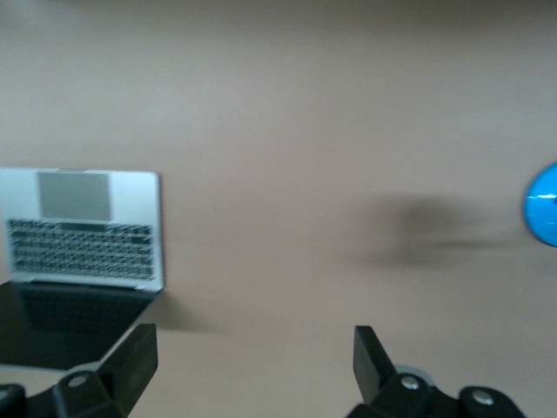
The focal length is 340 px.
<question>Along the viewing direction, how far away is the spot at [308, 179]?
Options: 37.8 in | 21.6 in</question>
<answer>21.6 in</answer>
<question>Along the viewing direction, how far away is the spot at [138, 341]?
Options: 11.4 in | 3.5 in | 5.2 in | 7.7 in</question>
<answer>5.2 in</answer>
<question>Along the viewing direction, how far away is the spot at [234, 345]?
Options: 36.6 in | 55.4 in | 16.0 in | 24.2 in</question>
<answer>24.2 in</answer>
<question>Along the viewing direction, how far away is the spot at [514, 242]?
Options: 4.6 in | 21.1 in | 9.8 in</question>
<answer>21.1 in</answer>
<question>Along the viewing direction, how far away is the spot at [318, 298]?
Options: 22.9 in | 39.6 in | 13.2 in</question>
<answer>22.9 in</answer>
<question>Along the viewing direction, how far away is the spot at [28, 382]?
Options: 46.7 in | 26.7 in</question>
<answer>26.7 in</answer>
